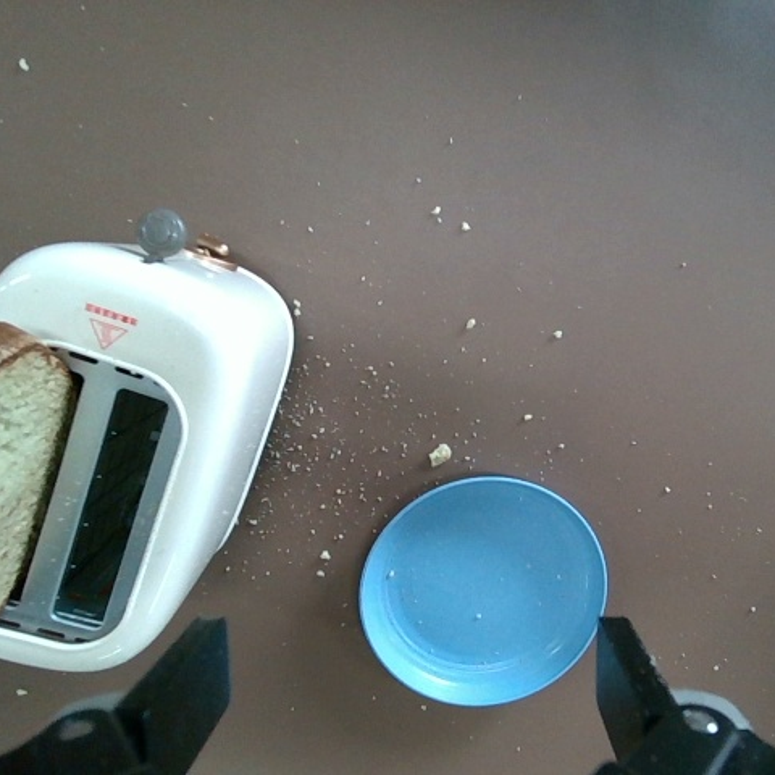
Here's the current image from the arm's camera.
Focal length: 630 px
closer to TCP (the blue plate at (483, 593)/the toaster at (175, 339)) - the toaster
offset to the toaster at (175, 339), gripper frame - left: 124 millimeters / up: 76 millimeters / forward: 140 millimeters
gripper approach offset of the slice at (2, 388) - 89 millimeters
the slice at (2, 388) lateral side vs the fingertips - left
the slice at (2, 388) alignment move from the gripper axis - left: 171 millimeters / up: 57 millimeters
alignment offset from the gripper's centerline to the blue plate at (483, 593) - right: 33 millimeters / down: 131 millimeters
